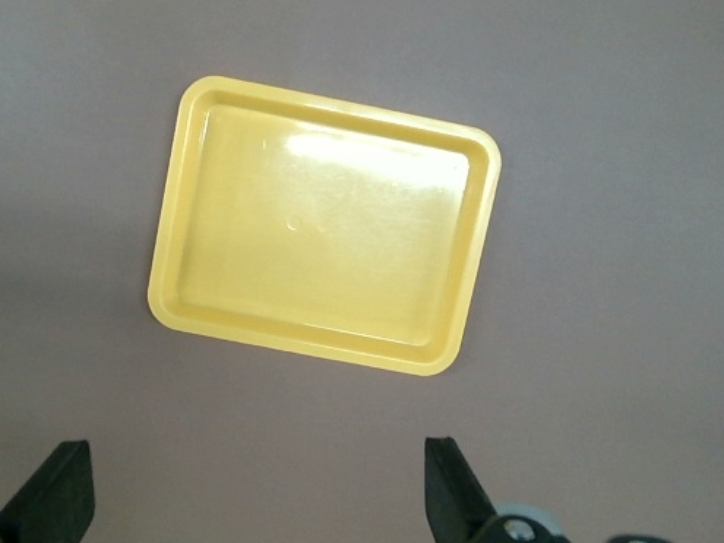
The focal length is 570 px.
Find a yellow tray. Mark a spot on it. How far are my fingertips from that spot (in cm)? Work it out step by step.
Where the fingertips would meet: pixel (258, 448), depth: about 16.4 cm
Yellow tray: pixel (323, 224), depth: about 60.8 cm
Forward = object depth - fingertip depth = 60.8 - 16.4 = 44.4 cm
Right of the fingertips: about 4.1 cm
Down from the fingertips: about -7.9 cm
Distance = sqrt(forward^2 + right^2 + down^2) = sqrt(44.4^2 + 4.1^2 + (-7.9)^2) = 45.3 cm
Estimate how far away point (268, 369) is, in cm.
62.4
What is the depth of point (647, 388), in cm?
62.6
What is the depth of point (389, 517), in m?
0.641
